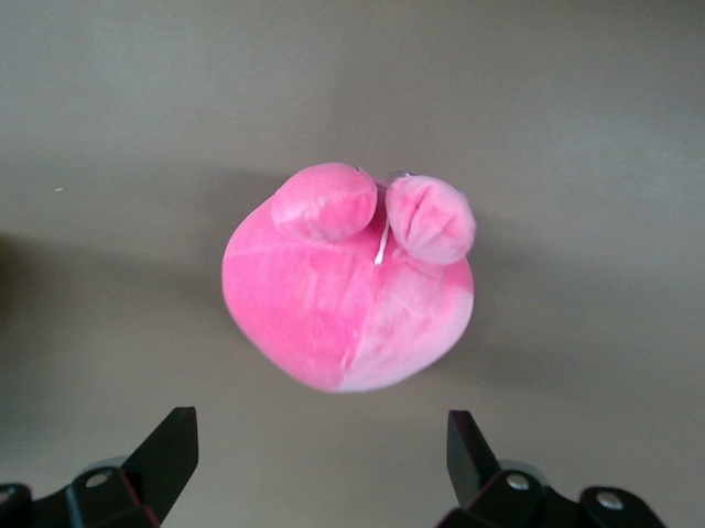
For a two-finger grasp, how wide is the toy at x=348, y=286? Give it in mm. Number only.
176

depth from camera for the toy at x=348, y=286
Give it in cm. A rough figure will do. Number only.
25

